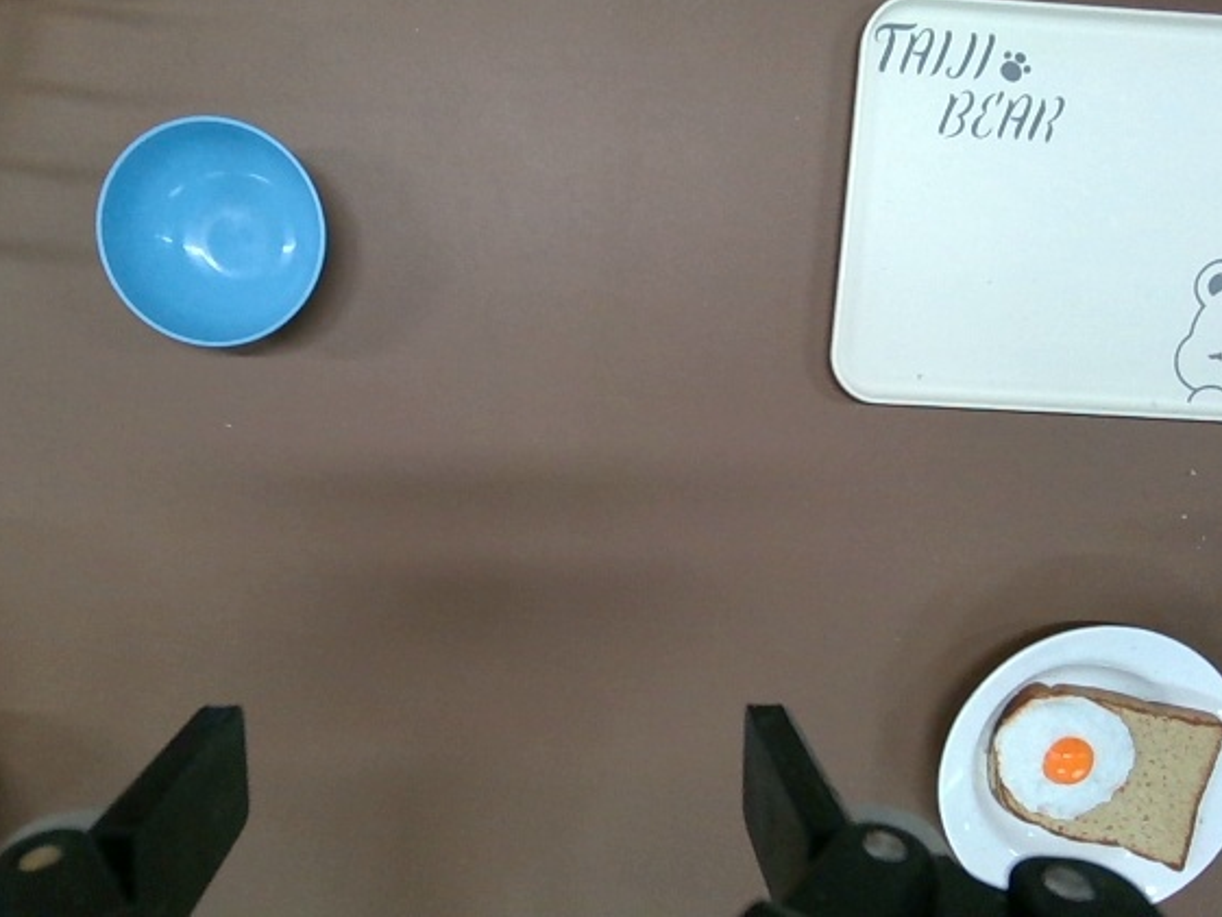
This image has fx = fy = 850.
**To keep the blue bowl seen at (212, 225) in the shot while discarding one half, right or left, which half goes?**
right

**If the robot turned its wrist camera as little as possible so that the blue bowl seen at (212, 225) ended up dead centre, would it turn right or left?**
left

